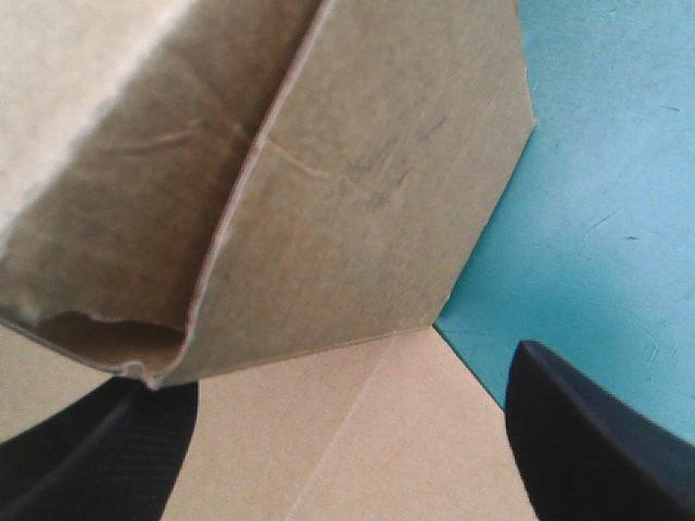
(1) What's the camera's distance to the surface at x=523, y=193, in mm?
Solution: 244 mm from the camera.
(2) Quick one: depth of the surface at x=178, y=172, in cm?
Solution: Close to 7.6 cm.
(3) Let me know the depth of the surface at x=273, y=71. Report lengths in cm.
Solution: 8.0 cm.
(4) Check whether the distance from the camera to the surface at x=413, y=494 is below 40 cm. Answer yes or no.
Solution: Yes.
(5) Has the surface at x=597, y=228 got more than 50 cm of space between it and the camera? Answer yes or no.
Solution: No.
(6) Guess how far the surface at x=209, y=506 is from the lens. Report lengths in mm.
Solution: Roughly 292 mm.
